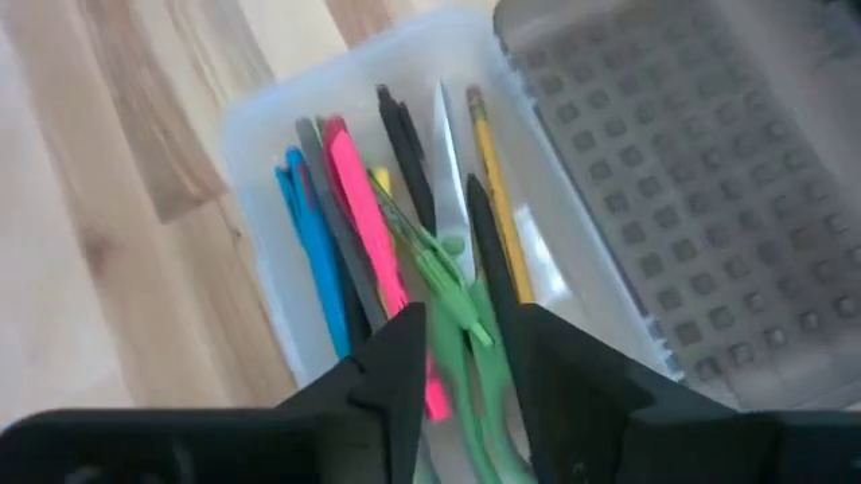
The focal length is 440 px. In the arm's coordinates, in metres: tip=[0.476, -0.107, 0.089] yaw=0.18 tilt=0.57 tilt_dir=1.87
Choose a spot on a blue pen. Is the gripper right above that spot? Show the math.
Blue pen: pixel (312, 256)
Where the gripper would land: (470, 325)
Error right in the image ≈ -0.071 m
Error up in the image ≈ 0.032 m
Image right, in the arm's axes = (cos(yaw), sin(yaw)) = (cos(0.18), sin(0.18)) = (0.984, 0.179)
Image up, in the arm's axes = (-sin(yaw), cos(yaw)) = (-0.179, 0.984)
Move = error right × image right + error up × image up = -0.071 × (0.984, 0.179) + 0.032 × (-0.179, 0.984) = (-0.076, 0.019) m
Goal = tip + move = (0.476, -0.107) + (-0.076, 0.019) = (0.400, -0.088) m
Distance to move = √((-0.076)² + 0.019²) = 0.078 m
Lined up (within 0.02 m)? 0.078 ≥ 0.02, so no
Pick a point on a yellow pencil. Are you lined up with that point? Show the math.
Yellow pencil: pixel (498, 202)
Where the gripper would land: (470, 325)
Error right in the image ≈ 0.014 m
Error up in the image ≈ 0.056 m
Image right, in the arm's axes = (cos(yaw), sin(yaw)) = (cos(0.18), sin(0.18)) = (0.984, 0.179)
Image up, in the arm's axes = (-sin(yaw), cos(yaw)) = (-0.179, 0.984)
Move = error right × image right + error up × image up = 0.014 × (0.984, 0.179) + 0.056 × (-0.179, 0.984) = (0.004, 0.058) m
Goal = tip + move = (0.476, -0.107) + (0.004, 0.058) = (0.480, -0.049) m
Distance to move = √(0.004² + 0.058²) = 0.058 m
Lined up (within 0.02 m)? 0.058 ≥ 0.02, so no
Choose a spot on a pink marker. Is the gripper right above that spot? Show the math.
Pink marker: pixel (380, 269)
Where the gripper would land: (470, 325)
Error right in the image ≈ -0.036 m
Error up in the image ≈ 0.023 m
Image right, in the arm's axes = (cos(yaw), sin(yaw)) = (cos(0.18), sin(0.18)) = (0.984, 0.179)
Image up, in the arm's axes = (-sin(yaw), cos(yaw)) = (-0.179, 0.984)
Move = error right × image right + error up × image up = -0.036 × (0.984, 0.179) + 0.023 × (-0.179, 0.984) = (-0.040, 0.016) m
Goal = tip + move = (0.476, -0.107) + (-0.040, 0.016) = (0.436, -0.091) m
Distance to move = √((-0.040)² + 0.016²) = 0.043 m
Lined up (within 0.02 m)? 0.043 ≥ 0.02, so no
